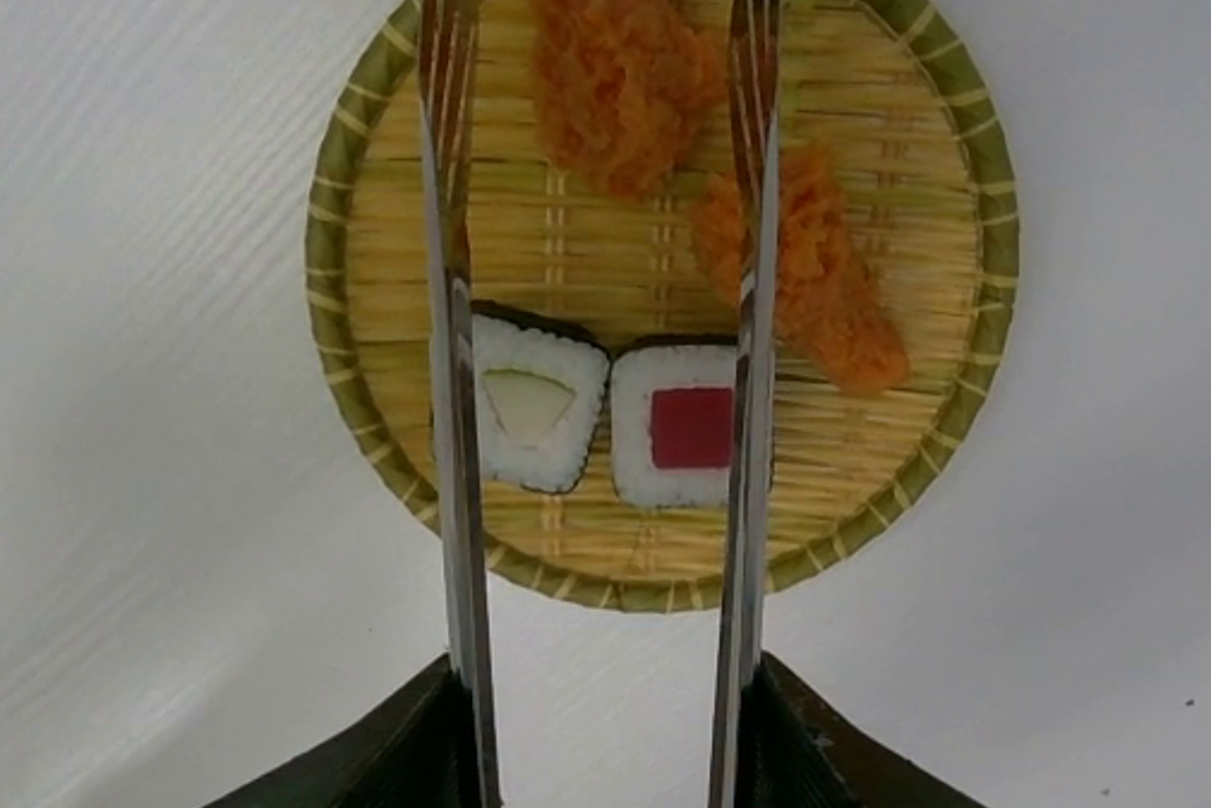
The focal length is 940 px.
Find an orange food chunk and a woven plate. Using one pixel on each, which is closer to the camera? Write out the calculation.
Orange food chunk: at (629, 77), depth: about 19.1 cm
Woven plate: at (883, 87), depth: about 22.2 cm
Comparison: 19.1 < 22.2
Closer to the camera: orange food chunk
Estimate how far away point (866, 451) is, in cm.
26.0
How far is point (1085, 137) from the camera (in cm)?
23.9
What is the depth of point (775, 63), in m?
0.216
